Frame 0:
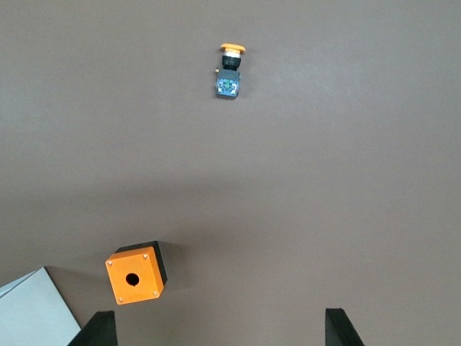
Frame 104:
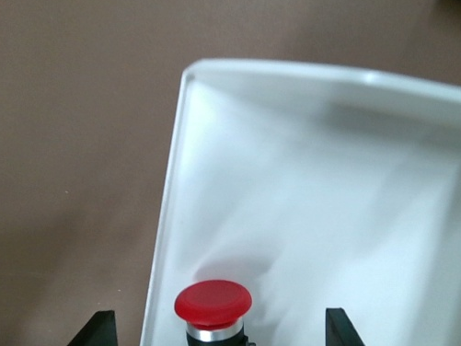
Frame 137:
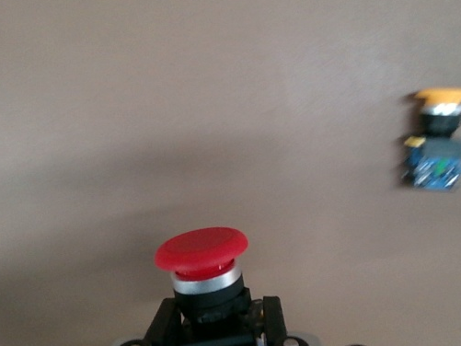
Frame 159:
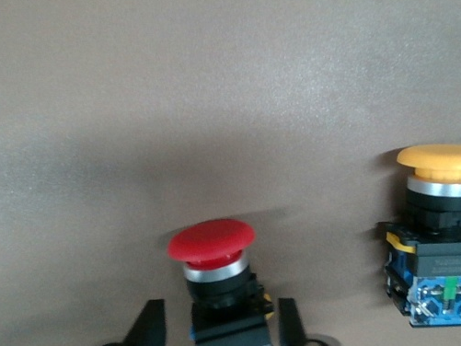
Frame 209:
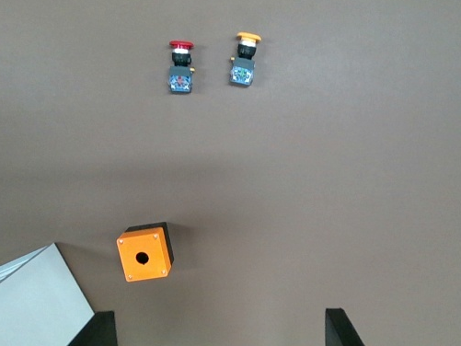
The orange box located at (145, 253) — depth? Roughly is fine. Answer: 597 millimetres
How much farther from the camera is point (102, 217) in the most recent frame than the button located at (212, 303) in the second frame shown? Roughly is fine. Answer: 470 millimetres
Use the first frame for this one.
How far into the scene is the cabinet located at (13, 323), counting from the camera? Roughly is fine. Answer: 518 millimetres
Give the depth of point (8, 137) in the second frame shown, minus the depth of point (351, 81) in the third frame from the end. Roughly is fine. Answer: 51 millimetres
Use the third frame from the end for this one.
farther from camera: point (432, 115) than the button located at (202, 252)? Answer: Yes
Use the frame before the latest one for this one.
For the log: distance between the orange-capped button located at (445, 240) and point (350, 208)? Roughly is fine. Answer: 43 millimetres
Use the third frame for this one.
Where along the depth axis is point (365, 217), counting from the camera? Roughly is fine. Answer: 306 millimetres
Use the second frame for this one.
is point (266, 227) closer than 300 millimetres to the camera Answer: Yes
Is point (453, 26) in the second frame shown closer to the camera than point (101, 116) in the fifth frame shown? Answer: Yes
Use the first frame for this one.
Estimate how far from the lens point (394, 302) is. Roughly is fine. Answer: 624 millimetres
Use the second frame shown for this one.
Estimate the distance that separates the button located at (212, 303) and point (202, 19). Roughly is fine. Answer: 254 millimetres
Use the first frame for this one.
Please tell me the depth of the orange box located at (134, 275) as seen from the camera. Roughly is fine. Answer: 587 millimetres
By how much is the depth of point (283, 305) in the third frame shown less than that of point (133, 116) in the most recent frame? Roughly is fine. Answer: 293 millimetres
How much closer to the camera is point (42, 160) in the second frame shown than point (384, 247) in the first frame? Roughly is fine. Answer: 268 millimetres
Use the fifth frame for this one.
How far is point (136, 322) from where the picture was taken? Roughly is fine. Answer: 690 millimetres
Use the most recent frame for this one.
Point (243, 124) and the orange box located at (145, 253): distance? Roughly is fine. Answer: 272 millimetres
